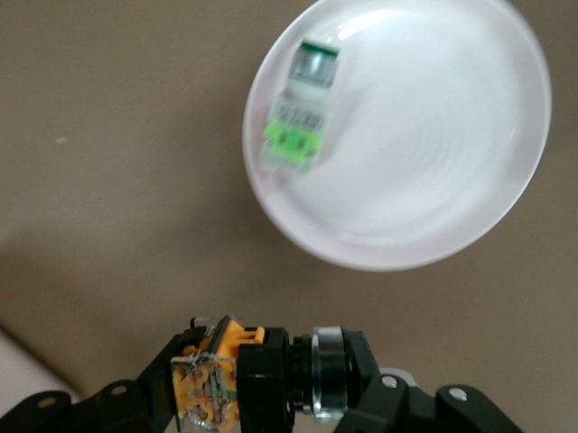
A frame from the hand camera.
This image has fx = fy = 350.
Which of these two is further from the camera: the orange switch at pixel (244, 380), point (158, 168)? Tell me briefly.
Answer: That would be point (158, 168).
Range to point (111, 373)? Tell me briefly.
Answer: I'd estimate 0.378 meters.
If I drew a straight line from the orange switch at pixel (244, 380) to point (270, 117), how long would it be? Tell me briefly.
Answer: Straight line: 0.148 meters.
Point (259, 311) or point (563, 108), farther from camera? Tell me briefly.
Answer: It would be point (259, 311).
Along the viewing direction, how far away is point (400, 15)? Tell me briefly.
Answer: I'd say 0.203 meters.
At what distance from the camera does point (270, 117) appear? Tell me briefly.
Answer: I'd say 0.211 meters.
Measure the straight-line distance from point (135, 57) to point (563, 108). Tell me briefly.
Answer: That's roughly 0.280 meters.
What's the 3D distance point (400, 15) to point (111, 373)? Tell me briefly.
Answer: It's about 0.426 meters.
